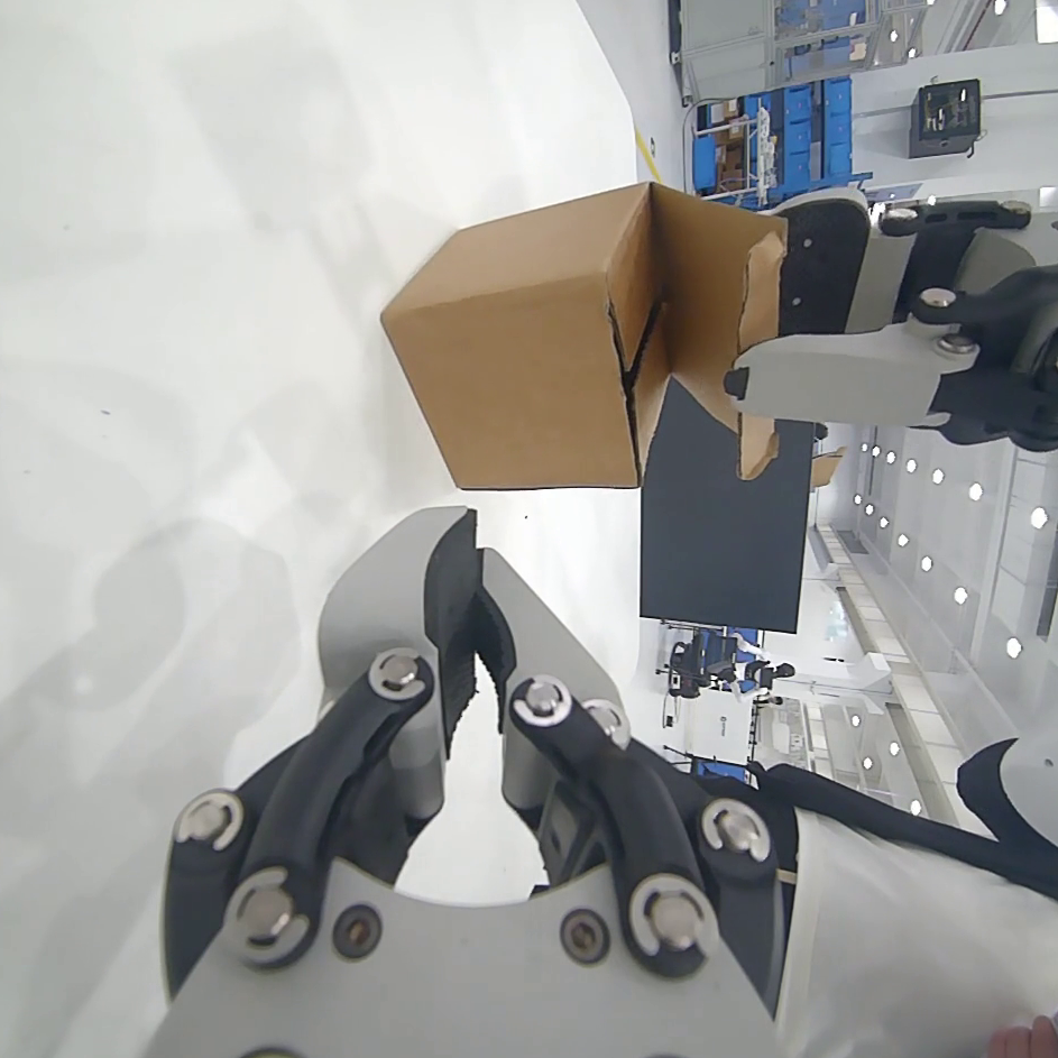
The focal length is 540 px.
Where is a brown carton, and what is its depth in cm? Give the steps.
Position in the image: (540, 340)
Opposite edges: (391, 340), (776, 332)
Size in pixels = sqrt((776 - 391)^2 + (340 - 332)^2) = 385 px
Actual size: about 12.7 cm
Distance from the camera = focal length * actual size / size in pixels = 540 * 12.7 / 385 = 17.8 cm
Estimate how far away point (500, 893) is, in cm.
31.1
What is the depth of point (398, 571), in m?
0.103
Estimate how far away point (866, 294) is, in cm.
16.6
